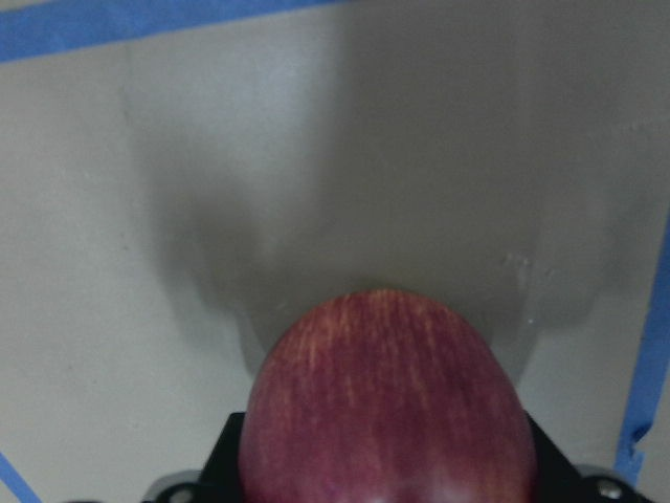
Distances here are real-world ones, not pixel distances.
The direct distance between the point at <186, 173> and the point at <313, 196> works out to 33 millimeters.
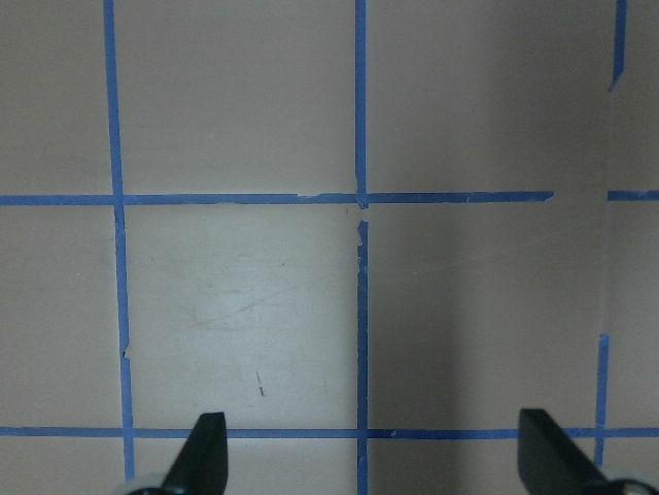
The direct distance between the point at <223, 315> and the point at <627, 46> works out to 459 millimeters.
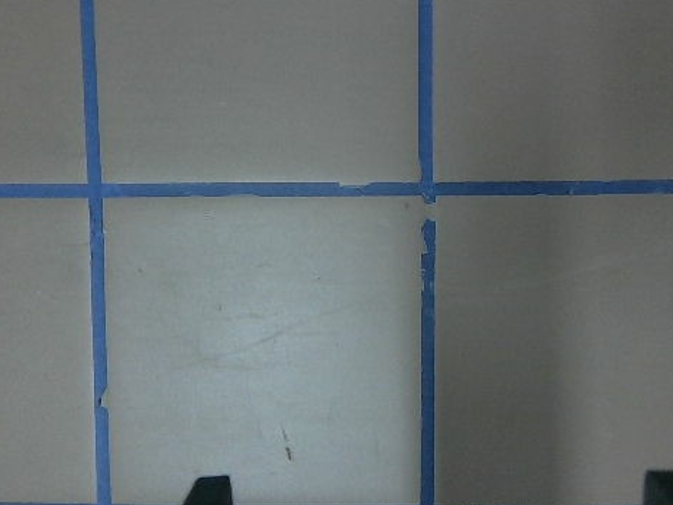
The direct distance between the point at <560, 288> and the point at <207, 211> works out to 258 millimeters.
